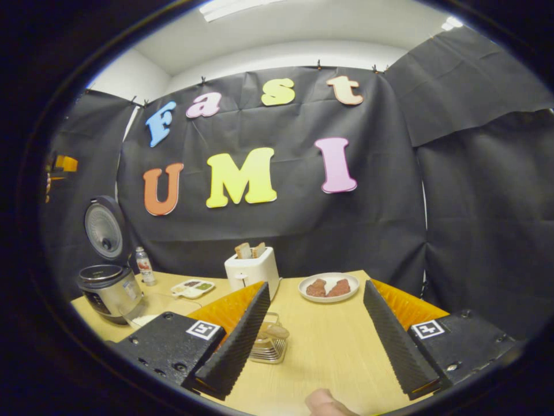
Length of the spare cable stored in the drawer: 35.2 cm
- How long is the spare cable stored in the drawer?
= The spare cable stored in the drawer is 35.2 cm long.
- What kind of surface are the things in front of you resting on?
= A light wooden table.
- What's the depth of the plate near (329,287) in this frame, in cm? Number only.
= 55
- What's the 3D distance the plate near (329,287) to the toaster near (253,270), in cm? Number only.
= 27
- I need to know which of the tray near (193,287) and the toaster near (253,270) is farther from the camera.
= tray
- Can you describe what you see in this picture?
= My gripper's two jaws reach over a light wooden table holding a white toaster with bread in it, a rice cooker-like pot with its lid open, a wire basket and a plate of food, with colourful letters spelling 'Fast UMI' on a black curtain behind.
